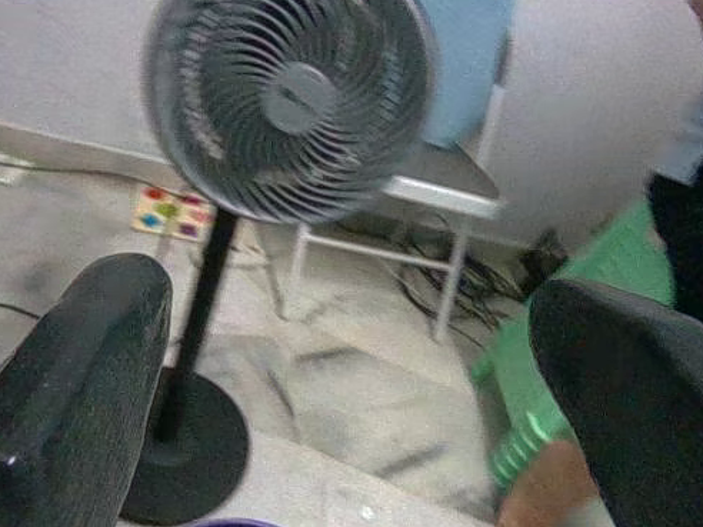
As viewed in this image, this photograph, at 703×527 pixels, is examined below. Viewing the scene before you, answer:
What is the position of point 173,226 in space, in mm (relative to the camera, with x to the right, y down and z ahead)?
(-419, -86, 1350)

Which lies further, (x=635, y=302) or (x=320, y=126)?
(x=320, y=126)

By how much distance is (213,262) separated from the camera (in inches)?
28.51

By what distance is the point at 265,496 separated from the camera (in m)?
0.932

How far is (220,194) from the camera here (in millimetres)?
536

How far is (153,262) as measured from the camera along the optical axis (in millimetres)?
93

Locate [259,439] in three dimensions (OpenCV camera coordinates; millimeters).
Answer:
(-160, 305, 1005)

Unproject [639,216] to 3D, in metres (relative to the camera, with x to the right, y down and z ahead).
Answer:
(0.517, -0.085, 1.078)

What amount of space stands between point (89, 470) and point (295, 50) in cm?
46.8

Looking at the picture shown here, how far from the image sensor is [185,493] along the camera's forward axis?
862mm

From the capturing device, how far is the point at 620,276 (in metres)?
1.066

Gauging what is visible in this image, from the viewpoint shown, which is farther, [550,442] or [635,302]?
[550,442]

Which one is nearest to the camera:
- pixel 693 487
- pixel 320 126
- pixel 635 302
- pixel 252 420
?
pixel 693 487

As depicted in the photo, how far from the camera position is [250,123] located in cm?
51.1

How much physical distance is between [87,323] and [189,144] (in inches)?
18.39

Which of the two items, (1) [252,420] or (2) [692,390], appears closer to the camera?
(2) [692,390]

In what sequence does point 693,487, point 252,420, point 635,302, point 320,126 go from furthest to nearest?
point 252,420 > point 320,126 > point 635,302 > point 693,487

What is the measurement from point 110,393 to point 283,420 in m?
1.028

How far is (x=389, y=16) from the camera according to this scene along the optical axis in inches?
19.51

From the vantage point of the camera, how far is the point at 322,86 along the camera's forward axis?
0.499 meters

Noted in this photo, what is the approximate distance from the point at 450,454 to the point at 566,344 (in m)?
1.134

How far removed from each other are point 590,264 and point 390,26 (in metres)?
0.802

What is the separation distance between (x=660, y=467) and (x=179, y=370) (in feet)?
2.663
